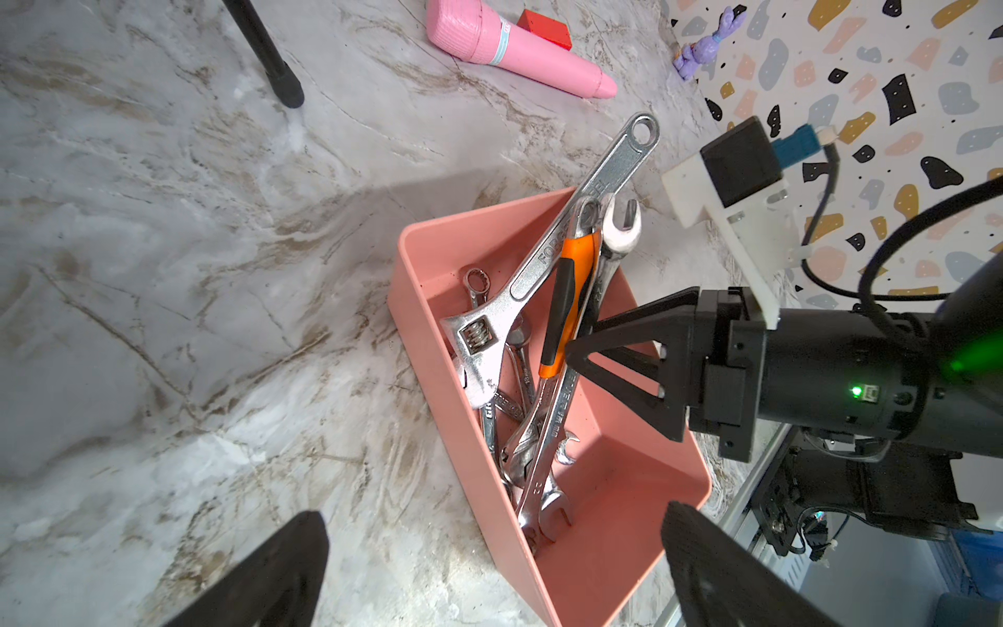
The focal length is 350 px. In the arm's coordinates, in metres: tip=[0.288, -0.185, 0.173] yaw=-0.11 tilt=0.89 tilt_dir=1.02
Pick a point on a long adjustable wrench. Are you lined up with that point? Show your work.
Long adjustable wrench: at (475, 329)
Going straight down, the gripper lands at: (382, 478)
Offset right in the picture ~ 0.047 m
Offset up in the picture ~ 0.091 m
Picture right, in the arm's axes = (cos(yaw), sin(yaw)) = (cos(-0.11), sin(-0.11)) = (0.994, -0.110)
Picture up, in the arm's axes = (-sin(yaw), cos(yaw)) = (0.110, 0.994)
Move = offset right * picture right + offset up * picture up = 0.047 * (0.994, -0.110) + 0.091 * (0.110, 0.994) = (0.057, 0.085) m
New position = tip + move = (0.288, -0.185) + (0.057, 0.085) = (0.345, -0.100) m
Distance to move = sqrt(0.057**2 + 0.085**2) = 0.102 m
Lined up (within 0.02 m)? 0.102 >= 0.02, so no
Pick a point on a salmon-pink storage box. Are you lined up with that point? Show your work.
Salmon-pink storage box: at (635, 471)
Going straight down, the gripper lands at: (382, 478)
Offset right in the picture ~ 0.205 m
Offset up in the picture ~ -0.001 m
Picture right, in the arm's axes = (cos(yaw), sin(yaw)) = (cos(-0.11), sin(-0.11)) = (0.994, -0.110)
Picture up, in the arm's axes = (-sin(yaw), cos(yaw)) = (0.110, 0.994)
Move = offset right * picture right + offset up * picture up = 0.205 * (0.994, -0.110) + (-0.001) * (0.110, 0.994) = (0.204, -0.024) m
New position = tip + move = (0.288, -0.185) + (0.204, -0.024) = (0.492, -0.209) m
Distance to move = sqrt(0.204**2 + (-0.024)**2) = 0.205 m
Lined up (within 0.02 m)? 0.205 >= 0.02, so no
